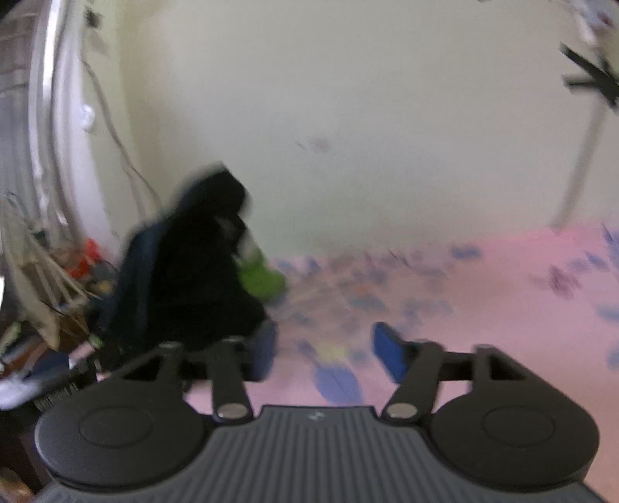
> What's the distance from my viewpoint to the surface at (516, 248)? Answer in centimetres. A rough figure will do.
37 cm, roughly.
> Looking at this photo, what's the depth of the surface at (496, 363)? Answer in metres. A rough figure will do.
About 0.08 m.
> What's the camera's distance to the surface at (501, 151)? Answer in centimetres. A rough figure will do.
It's 33 cm away.
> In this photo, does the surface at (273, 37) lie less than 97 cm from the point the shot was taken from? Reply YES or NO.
YES
